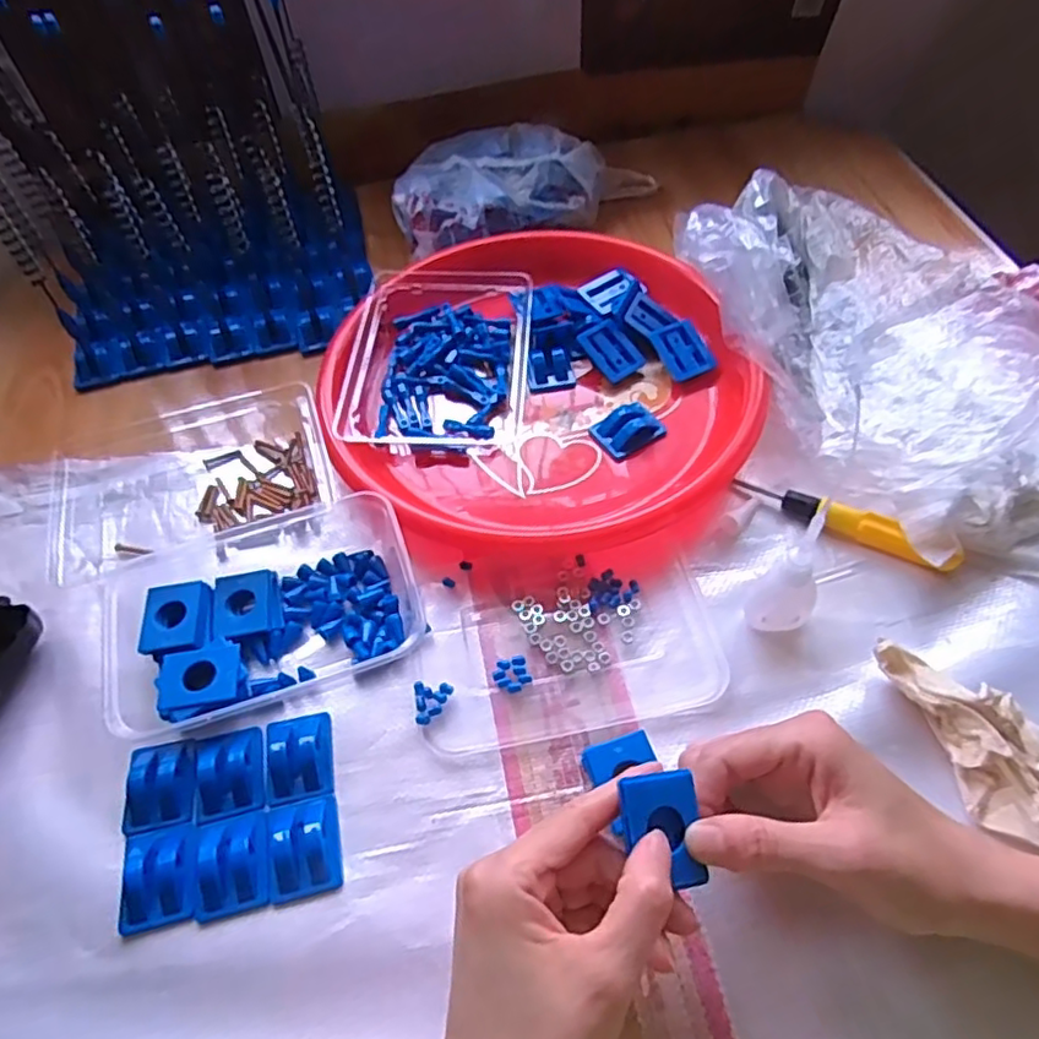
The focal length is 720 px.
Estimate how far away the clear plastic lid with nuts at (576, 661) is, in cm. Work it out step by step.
Opposite edges: (420, 728), (728, 665)
True span: about 17.6 cm
Span in the image = sqrt((728 - 420)^2 + (728 - 665)^2) = 314 px
Distance = focal length * true span / span in the image = 720 * 17.6 / 314 = 40.4 cm
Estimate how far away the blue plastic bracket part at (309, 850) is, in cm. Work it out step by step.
Opposite edges: (305, 800), (305, 898)
True span: about 4.7 cm
Span in the image = 898 - 800 = 98 px
Distance = focal length * true span / span in the image = 720 * 4.7 / 98 = 34.5 cm
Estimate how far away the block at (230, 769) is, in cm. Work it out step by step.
Opposite edges: (230, 732), (230, 816)
True span: about 4.3 cm
Span in the image = 816 - 732 = 84 px
Distance = focal length * true span / span in the image = 720 * 4.3 / 84 = 36.9 cm
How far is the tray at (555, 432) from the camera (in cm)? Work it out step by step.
Opposite edges: (315, 398), (769, 398)
True span: about 31.6 cm
Span in the image = 769 - 315 = 454 px
Distance = focal length * true span / span in the image = 720 * 31.6 / 454 = 50.1 cm
